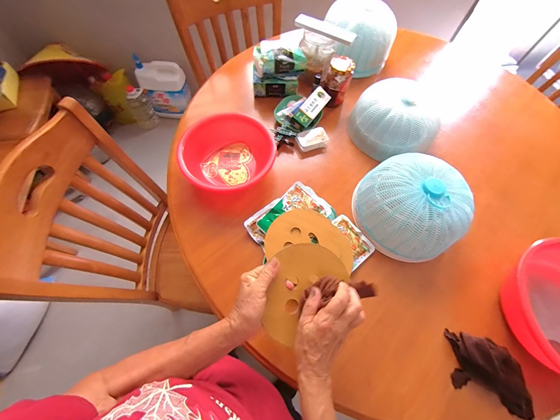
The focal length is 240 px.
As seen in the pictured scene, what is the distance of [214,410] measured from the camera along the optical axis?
280mm

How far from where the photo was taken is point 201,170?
24.22 inches

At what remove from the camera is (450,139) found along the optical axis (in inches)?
27.35

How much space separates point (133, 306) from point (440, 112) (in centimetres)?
147.3

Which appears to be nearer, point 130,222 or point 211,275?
point 211,275

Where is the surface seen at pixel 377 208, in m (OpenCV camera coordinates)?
(0.206, -0.003, 0.519)

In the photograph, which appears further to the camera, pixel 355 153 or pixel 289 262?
pixel 355 153

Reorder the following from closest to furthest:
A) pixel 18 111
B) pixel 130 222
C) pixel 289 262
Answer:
1. pixel 289 262
2. pixel 130 222
3. pixel 18 111

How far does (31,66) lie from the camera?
1.198m

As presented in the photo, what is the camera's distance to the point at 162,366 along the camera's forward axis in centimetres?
31.8

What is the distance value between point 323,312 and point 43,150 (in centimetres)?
62.8

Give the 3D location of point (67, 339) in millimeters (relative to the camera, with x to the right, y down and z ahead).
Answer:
(-949, 578, 1088)

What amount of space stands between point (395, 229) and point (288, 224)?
22.1 centimetres

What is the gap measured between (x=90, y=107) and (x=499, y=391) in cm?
204.1

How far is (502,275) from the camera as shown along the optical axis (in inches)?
21.40

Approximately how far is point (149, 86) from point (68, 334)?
53.12 inches

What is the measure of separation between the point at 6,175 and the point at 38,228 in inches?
4.58

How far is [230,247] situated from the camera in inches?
21.93

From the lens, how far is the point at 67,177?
0.548 metres

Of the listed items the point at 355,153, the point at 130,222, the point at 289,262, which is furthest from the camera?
the point at 130,222

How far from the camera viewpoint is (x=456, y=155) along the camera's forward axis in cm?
68.3

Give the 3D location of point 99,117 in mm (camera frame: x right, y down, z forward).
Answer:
(-1088, -555, 1469)

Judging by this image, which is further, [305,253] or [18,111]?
[18,111]
